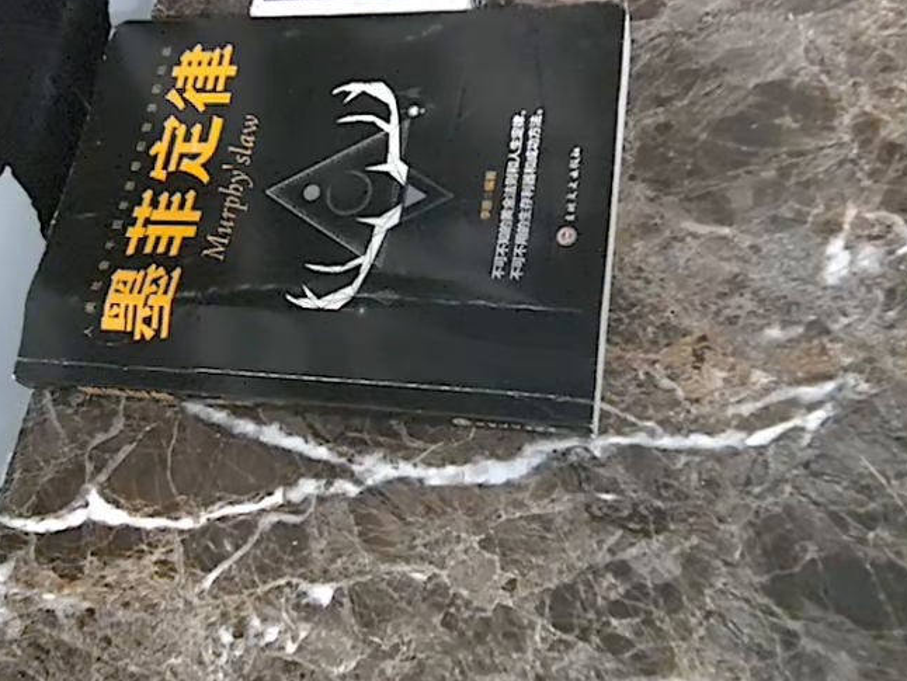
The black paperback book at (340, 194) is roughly 143 mm across.
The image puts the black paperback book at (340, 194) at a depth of 335 mm.
